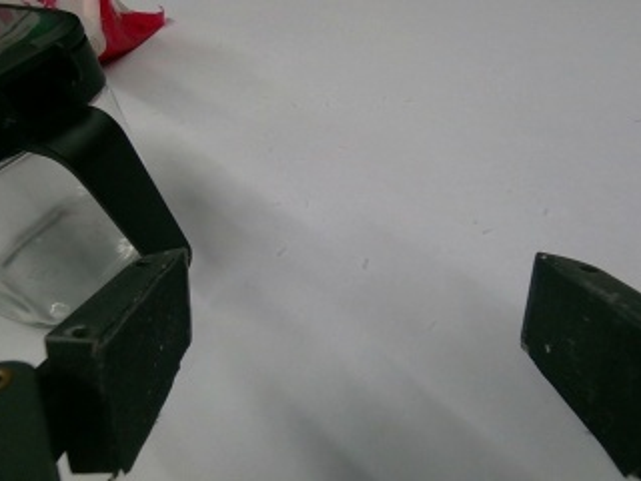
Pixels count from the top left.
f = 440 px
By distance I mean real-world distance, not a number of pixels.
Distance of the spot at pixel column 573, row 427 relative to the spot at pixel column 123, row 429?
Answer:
11.4 cm
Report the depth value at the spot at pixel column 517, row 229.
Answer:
16.9 cm
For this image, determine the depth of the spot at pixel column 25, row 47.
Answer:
12.2 cm
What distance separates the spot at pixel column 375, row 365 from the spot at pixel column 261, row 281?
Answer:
5.4 cm
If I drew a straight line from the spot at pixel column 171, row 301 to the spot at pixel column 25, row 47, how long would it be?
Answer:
9.4 cm
